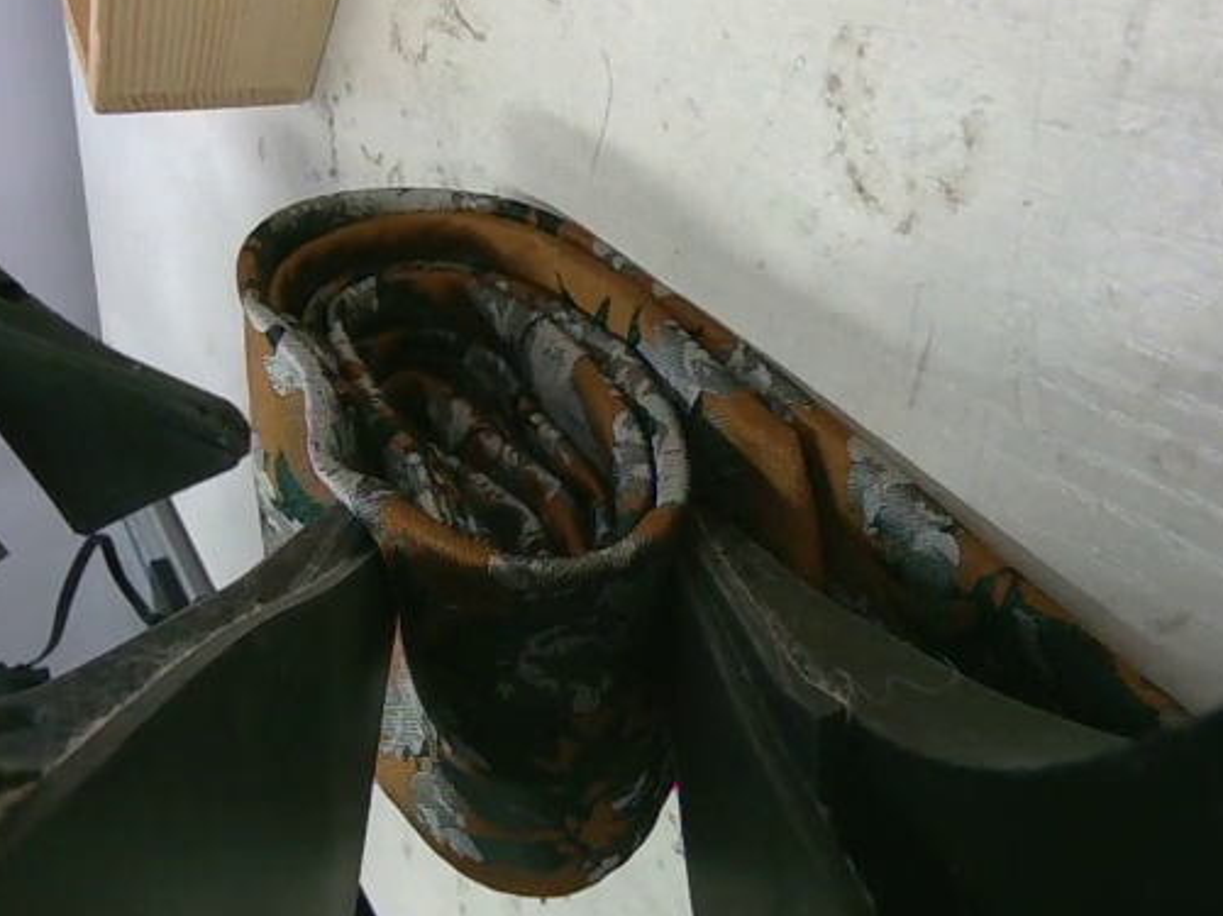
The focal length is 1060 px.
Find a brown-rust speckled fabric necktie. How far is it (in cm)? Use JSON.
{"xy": [506, 396], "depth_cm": 15.9}
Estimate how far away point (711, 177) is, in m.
0.145
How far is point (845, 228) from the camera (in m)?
0.126
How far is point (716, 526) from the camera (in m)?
0.126
